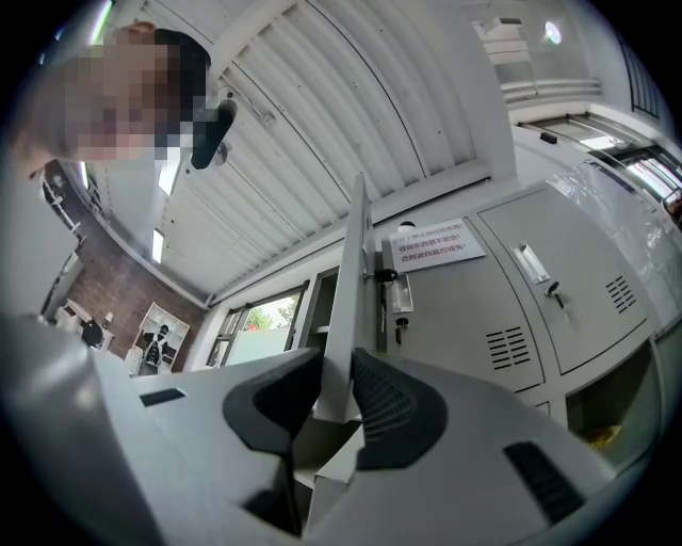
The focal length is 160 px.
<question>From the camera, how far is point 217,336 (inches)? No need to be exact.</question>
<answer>Roughly 114 in from the viewpoint.</answer>
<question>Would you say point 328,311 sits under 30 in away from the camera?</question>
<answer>Yep</answer>
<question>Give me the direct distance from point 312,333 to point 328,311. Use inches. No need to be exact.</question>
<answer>About 4 in.</answer>
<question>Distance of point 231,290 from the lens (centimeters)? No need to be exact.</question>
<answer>It's 285 cm away.</answer>
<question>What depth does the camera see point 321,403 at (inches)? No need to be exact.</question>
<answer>4 in.</answer>
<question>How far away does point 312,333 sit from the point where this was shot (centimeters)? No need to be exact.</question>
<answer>It's about 52 cm away.</answer>
